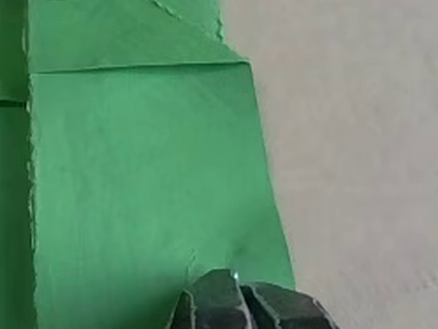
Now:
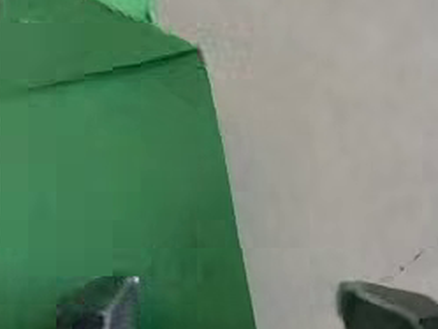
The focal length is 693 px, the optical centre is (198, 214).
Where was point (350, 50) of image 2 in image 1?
out of view
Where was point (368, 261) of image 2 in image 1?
out of view
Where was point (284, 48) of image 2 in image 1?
out of view
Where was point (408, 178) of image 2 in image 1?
out of view
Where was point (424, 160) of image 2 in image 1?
out of view
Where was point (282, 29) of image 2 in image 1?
out of view
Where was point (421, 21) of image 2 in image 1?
out of view
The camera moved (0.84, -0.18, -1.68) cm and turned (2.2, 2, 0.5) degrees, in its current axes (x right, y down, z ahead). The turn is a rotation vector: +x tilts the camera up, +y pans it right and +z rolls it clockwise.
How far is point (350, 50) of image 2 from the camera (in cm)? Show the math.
In image 1: out of view, so can't triangulate
Estimated depth ~ 15.3 cm
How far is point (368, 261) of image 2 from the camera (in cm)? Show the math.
In image 1: out of view, so can't triangulate
Estimated depth ~ 13.0 cm
